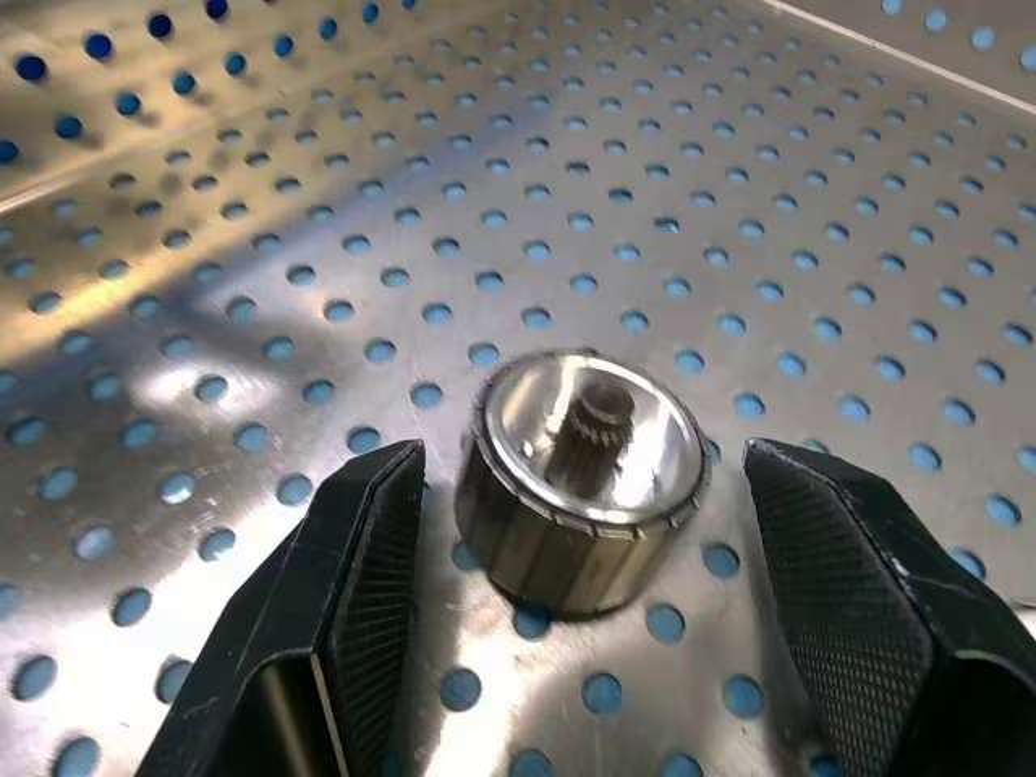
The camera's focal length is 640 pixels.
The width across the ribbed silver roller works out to 31 millimetres.
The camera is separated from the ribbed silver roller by 85 millimetres.
